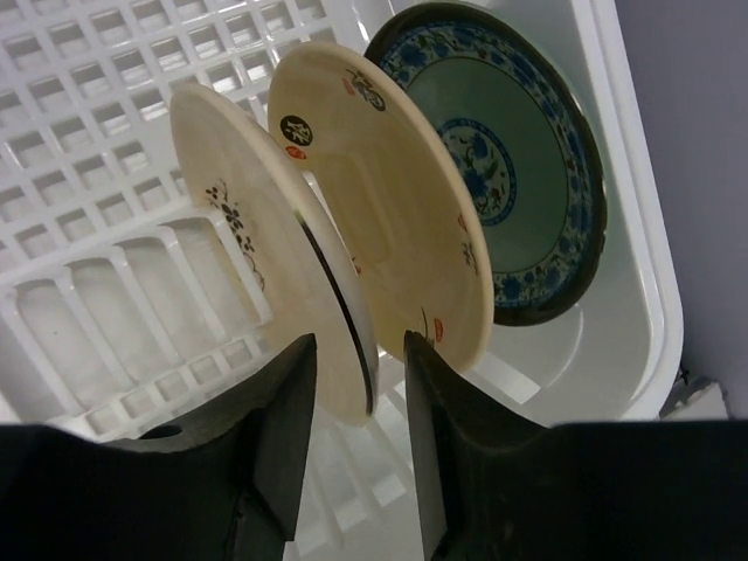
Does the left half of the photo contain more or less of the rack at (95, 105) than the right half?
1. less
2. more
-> 2
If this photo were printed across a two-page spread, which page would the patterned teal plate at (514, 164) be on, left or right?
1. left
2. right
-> 2
